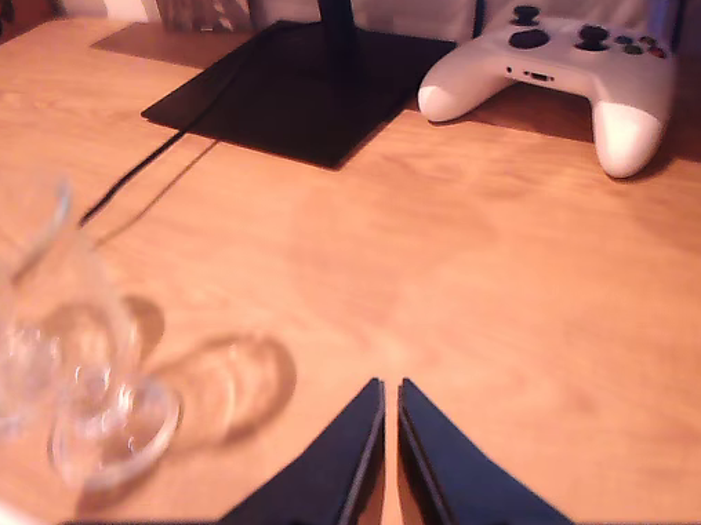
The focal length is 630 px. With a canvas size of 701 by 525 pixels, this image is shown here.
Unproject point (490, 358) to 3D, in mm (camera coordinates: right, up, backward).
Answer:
(60, -42, -268)

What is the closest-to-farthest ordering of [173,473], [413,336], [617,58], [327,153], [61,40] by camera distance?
1. [173,473]
2. [413,336]
3. [617,58]
4. [327,153]
5. [61,40]

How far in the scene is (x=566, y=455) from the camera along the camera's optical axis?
0.744 feet

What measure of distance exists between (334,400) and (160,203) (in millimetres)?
202

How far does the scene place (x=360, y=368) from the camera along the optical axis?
0.28m

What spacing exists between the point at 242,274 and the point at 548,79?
0.701 ft

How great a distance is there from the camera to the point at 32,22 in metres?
0.69

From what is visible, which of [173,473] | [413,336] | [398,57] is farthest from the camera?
[398,57]

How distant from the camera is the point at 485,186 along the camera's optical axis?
1.186ft

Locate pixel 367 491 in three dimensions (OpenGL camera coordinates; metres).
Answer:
(0.003, -0.036, -0.100)

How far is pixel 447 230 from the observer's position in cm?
33.7

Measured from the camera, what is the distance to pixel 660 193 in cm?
33.2

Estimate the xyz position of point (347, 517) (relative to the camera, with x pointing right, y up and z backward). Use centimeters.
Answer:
(0.0, -3.4, -8.3)

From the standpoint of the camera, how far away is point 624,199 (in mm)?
333

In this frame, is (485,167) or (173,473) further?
(485,167)

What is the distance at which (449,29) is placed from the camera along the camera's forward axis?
1.702ft

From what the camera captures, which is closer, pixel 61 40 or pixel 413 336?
pixel 413 336

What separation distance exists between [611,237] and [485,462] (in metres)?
0.25

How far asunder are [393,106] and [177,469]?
0.28 m

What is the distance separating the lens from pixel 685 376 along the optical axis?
0.24 meters

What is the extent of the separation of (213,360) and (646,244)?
0.22 metres

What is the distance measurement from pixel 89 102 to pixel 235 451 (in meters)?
0.38

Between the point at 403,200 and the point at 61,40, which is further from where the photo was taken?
the point at 61,40
